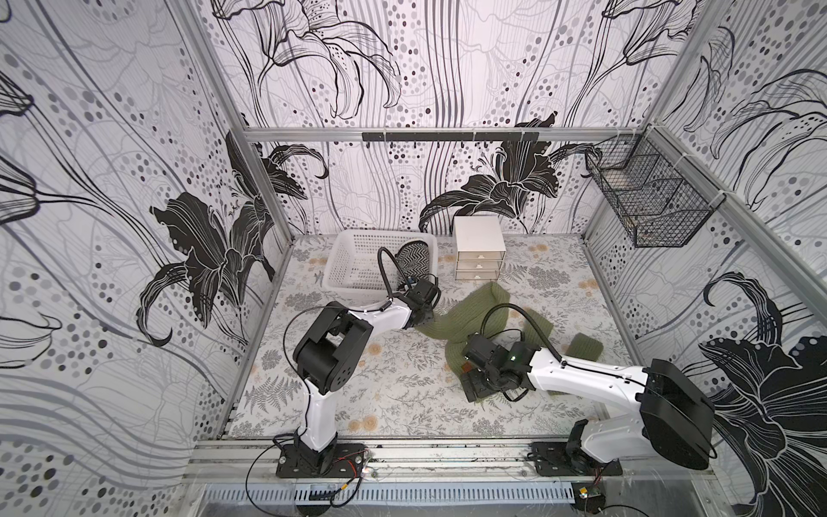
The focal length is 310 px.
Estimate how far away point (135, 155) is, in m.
0.601
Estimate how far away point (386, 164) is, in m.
1.040
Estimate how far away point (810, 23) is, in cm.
55.2
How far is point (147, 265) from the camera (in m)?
0.634
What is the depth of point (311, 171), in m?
1.054
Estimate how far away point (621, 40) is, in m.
0.775
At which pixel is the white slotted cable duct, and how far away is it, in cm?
(406, 494), 71.5 cm
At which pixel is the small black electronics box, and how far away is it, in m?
(588, 496), 0.728 m
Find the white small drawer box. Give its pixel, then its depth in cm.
(480, 243), 102.0 cm
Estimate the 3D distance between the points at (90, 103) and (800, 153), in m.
1.230
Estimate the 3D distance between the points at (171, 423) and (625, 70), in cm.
140.4
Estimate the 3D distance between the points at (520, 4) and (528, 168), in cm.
45.7
